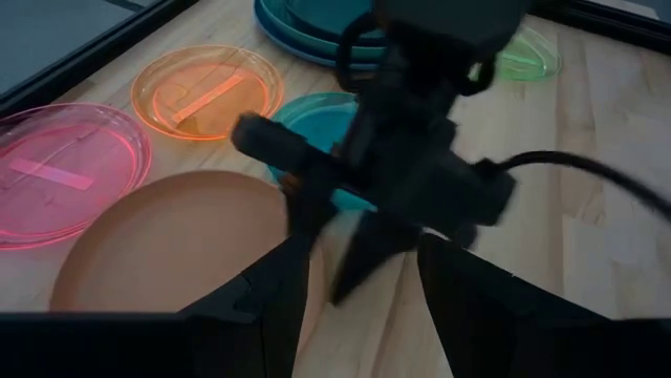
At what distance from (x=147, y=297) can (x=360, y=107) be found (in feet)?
0.68

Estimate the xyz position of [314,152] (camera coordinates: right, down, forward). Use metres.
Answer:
(-0.013, -0.022, 0.188)

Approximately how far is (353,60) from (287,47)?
86 mm

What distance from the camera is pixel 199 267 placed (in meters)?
0.27

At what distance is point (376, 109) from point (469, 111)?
0.27 metres

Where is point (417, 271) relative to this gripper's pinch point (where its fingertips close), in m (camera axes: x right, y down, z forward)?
(0.058, 0.048, 0.180)

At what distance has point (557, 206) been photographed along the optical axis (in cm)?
35.0

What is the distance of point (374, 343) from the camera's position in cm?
25.1

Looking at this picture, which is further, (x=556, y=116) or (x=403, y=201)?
(x=556, y=116)

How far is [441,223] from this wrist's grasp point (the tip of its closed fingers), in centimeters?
9.4

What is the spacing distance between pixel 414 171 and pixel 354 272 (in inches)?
3.76

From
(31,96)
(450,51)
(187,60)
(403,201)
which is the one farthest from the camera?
(187,60)

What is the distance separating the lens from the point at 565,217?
0.34 metres

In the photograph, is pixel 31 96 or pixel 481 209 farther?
pixel 31 96

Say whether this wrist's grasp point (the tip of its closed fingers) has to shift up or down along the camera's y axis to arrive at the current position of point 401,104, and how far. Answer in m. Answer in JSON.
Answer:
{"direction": "up", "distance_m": 0.068}

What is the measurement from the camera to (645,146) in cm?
42.6

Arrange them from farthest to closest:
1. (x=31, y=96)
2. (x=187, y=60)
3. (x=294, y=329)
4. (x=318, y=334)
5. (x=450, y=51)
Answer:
(x=187, y=60)
(x=31, y=96)
(x=318, y=334)
(x=450, y=51)
(x=294, y=329)

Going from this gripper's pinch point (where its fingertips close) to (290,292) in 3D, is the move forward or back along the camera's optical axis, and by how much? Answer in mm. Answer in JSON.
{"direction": "back", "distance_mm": 30}

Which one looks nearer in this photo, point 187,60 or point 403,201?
point 403,201

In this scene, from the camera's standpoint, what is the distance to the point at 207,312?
58 millimetres

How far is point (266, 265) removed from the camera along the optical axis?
8.0cm

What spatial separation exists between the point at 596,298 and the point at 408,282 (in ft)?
0.55

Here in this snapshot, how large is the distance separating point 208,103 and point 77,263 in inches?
7.89

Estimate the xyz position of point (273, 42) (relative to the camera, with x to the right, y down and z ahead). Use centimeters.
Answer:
(-8.7, -20.1, 45.3)

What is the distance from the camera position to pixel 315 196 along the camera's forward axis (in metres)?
0.20

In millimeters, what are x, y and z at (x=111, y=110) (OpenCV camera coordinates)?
(-234, -84, 348)

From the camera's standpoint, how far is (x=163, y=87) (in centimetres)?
37.9
